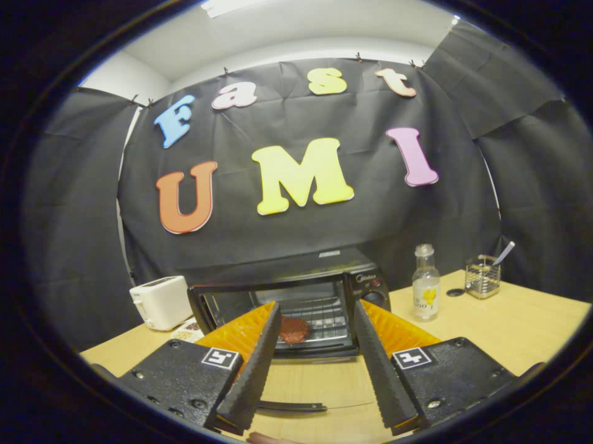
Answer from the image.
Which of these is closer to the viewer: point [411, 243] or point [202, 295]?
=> point [202, 295]
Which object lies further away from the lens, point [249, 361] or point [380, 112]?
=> point [380, 112]
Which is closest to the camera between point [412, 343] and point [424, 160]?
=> point [412, 343]
